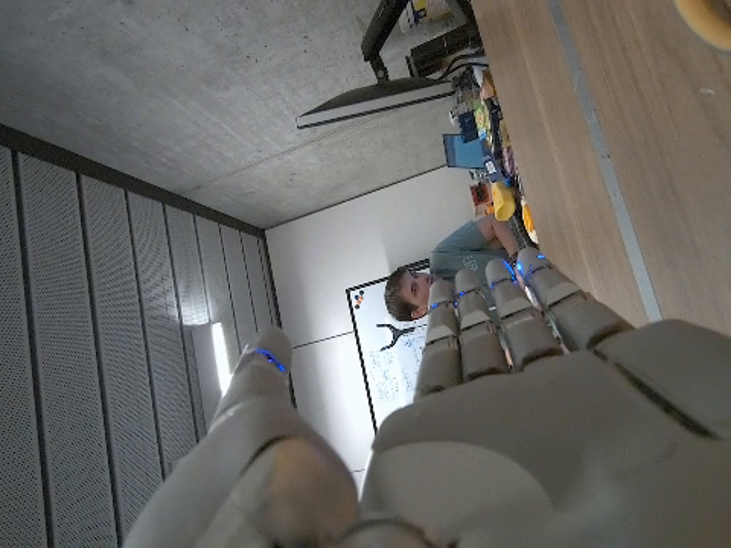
Prompt: In this photo, does point (232, 232) lie less than 6 metres from the point the shot was taken from?
[A] Yes
[B] No
Response: A

Prompt: When you look at this photo, can you tell me which of the two, point (258, 289) or point (259, 102), is positioned farther away from the camera that took it?
[A] point (259, 102)
[B] point (258, 289)
Response: B

Prompt: Give the depth of point (360, 67) relative to the camera.
[A] 0.67 metres
[B] 1.42 metres
[C] 3.02 metres
[D] 6.40 metres
Response: B

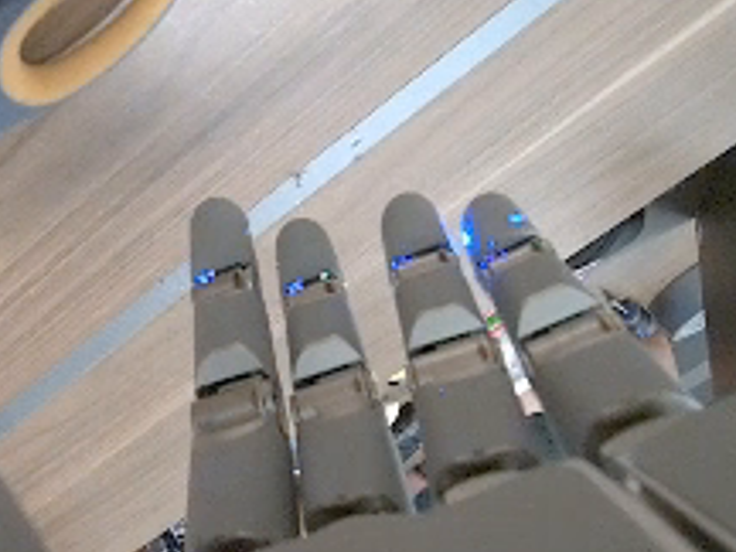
Prompt: In this photo, does point (178, 414) lie less than 0.24 metres from the point the shot was taken from?
[A] No
[B] Yes
Response: A

Prompt: When you look at this photo, can you tell me which of the two, point (628, 18) or point (274, 35), is positioned farther away from the camera that took it?
[A] point (628, 18)
[B] point (274, 35)
Response: A

Prompt: Give the depth of point (662, 52) relative to the camera.
[A] 0.70 metres
[B] 0.39 metres
Response: B

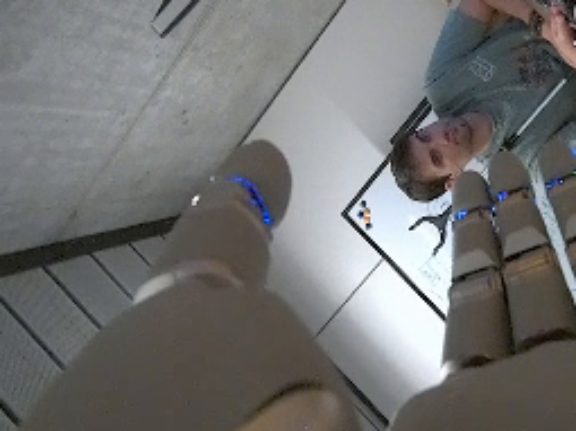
Prompt: In this photo, does point (32, 301) lie less than 2.8 metres from the point the shot was taken from?
[A] Yes
[B] No
Response: A

Prompt: When you look at this photo, can you tell me which of the two, point (256, 125) or point (96, 323), is positioned farther away from the camera that took it?
[A] point (256, 125)
[B] point (96, 323)
Response: A

Prompt: Give the depth of point (37, 224) relative to the camera.
[A] 6.68 metres
[B] 2.04 metres
[C] 1.13 metres
[D] 3.70 metres
Response: B

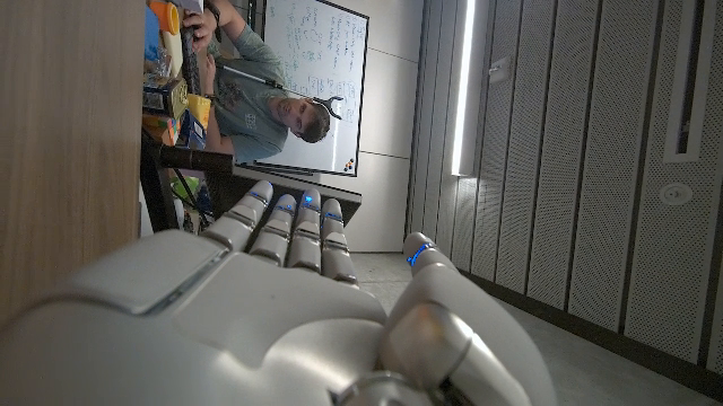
Prompt: In this photo, does point (164, 19) lie less than 0.4 metres from the point the shot was taken from?
[A] No
[B] Yes
Response: A

Prompt: When you look at this photo, can you tell me which of the two, point (616, 285) or point (137, 69), is positioned farther away from the camera that took it?
[A] point (137, 69)
[B] point (616, 285)
Response: B

Prompt: Give the depth of point (597, 182) relative to the camera.
[A] 0.58 metres
[B] 4.50 metres
[C] 1.14 metres
[D] 2.27 metres
Response: C

